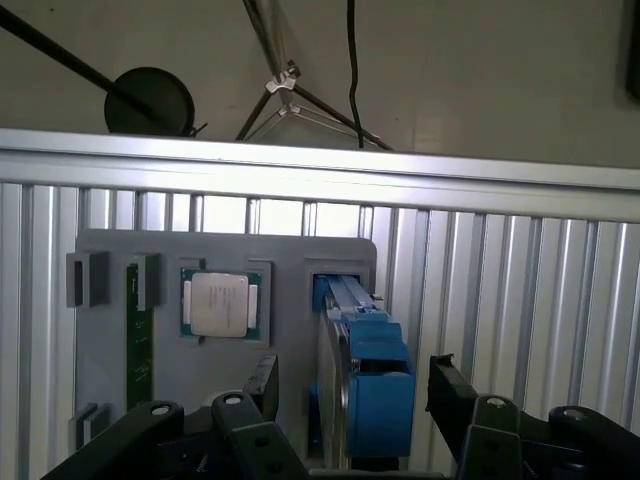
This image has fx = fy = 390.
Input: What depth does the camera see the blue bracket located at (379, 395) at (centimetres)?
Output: 11.7 centimetres.
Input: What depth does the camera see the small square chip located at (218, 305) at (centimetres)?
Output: 25.5 centimetres.
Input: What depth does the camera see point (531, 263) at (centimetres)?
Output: 27.7 centimetres.
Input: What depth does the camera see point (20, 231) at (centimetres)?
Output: 27.3 centimetres.
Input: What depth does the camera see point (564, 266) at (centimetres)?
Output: 27.6 centimetres.
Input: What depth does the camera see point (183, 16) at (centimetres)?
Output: 106.5 centimetres.
